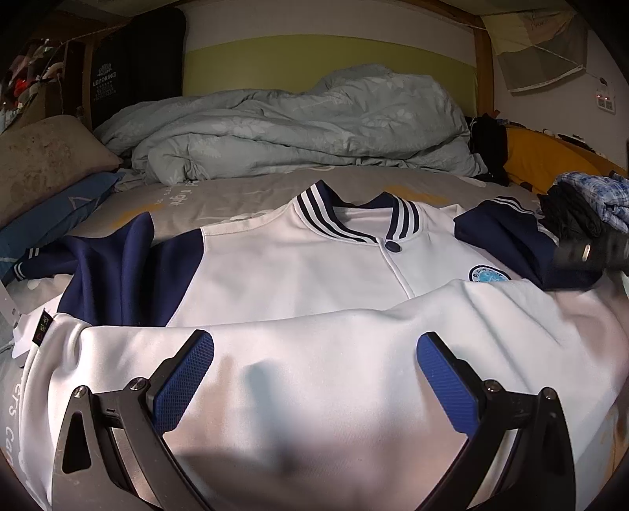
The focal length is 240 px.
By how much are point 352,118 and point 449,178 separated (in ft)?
1.064

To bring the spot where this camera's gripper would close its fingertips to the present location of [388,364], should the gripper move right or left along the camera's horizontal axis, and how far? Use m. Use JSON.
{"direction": "right", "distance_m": 0.041}

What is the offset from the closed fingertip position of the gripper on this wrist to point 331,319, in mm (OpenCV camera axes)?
(12, 0, 12)

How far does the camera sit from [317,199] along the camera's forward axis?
0.310m

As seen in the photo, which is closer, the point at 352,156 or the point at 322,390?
the point at 322,390

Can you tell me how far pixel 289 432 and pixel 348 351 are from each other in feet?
0.180

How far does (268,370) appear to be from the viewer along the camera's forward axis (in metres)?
0.121

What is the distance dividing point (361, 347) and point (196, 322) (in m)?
0.124

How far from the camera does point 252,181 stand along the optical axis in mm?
548

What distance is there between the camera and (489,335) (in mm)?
120

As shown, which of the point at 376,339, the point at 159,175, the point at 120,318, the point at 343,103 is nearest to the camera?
the point at 376,339

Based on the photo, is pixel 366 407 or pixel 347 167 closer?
pixel 366 407

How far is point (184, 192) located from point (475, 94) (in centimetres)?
140.8

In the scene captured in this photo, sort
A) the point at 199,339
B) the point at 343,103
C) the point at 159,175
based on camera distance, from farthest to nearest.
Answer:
the point at 343,103
the point at 159,175
the point at 199,339

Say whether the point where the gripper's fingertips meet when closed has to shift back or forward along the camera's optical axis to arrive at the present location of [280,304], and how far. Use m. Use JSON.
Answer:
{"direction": "forward", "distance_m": 0.058}

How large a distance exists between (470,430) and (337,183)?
19.47 inches

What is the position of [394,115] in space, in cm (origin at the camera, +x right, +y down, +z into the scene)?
(23.2, -41.3, 56.4)

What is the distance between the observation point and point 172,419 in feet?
0.207

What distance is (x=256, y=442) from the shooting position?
91 millimetres

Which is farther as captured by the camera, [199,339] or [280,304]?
[280,304]

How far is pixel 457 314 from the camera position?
0.443 ft

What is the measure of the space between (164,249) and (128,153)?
68.8 cm

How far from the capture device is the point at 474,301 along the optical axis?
0.146 meters

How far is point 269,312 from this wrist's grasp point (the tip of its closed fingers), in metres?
0.060

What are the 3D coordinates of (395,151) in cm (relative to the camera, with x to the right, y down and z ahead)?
(22.9, -30.5, 59.3)

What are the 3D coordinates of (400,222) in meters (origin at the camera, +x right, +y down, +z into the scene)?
(0.118, -0.053, 0.308)

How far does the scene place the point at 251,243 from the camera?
10.87 inches
